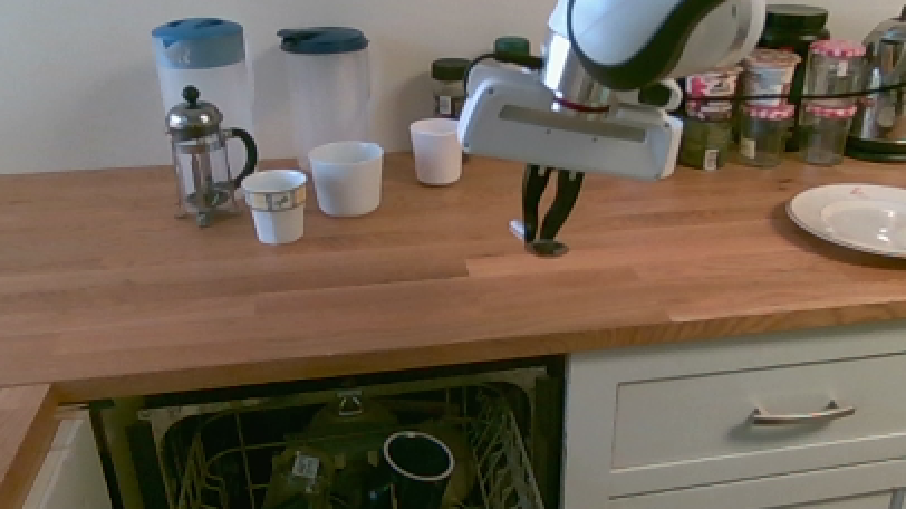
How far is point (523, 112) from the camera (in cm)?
81.6
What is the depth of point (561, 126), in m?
0.824
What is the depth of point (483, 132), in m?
0.820
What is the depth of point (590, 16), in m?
0.641
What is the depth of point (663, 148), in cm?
84.1
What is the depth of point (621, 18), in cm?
62.7
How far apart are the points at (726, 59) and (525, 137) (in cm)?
19.7
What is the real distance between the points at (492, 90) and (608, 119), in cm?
11.3
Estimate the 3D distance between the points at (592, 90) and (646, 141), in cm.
9.0
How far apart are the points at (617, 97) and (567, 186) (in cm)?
11.1
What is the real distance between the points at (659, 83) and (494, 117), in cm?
15.0
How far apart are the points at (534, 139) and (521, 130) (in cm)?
1.6
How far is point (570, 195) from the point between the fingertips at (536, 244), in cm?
6.8
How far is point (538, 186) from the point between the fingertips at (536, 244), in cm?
7.2
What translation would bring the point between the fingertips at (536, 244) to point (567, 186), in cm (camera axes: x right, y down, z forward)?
2.8, -5.5, -4.3
